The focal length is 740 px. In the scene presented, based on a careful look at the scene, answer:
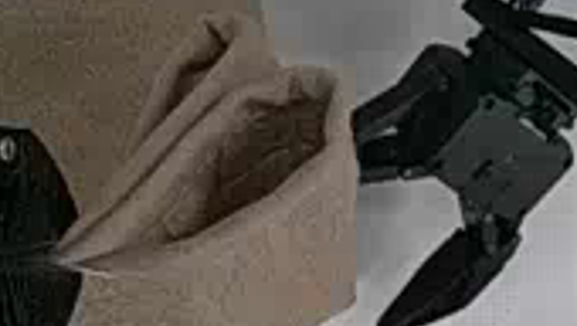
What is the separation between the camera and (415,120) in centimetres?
34.2

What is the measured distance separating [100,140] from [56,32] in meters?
0.049

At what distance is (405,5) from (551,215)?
20.6cm

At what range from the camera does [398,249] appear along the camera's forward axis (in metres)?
0.458

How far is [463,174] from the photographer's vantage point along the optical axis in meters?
0.339

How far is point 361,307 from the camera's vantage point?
0.451 metres

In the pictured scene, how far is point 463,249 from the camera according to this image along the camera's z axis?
0.418 meters

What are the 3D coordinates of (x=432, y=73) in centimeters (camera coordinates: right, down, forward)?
(6.6, -4.0, 34.1)

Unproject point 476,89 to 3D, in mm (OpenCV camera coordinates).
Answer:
(82, -31, 323)

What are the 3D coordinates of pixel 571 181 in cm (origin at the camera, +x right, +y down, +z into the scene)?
(20.9, 1.4, 53.3)

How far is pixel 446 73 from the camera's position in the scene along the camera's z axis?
0.336m

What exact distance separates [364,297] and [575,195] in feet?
0.645

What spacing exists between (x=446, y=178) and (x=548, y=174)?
0.058m

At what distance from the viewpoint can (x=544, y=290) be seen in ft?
1.781

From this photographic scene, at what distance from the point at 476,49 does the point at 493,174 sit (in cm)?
6.0

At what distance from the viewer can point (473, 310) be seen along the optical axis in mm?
504

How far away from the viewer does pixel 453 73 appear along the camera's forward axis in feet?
1.103
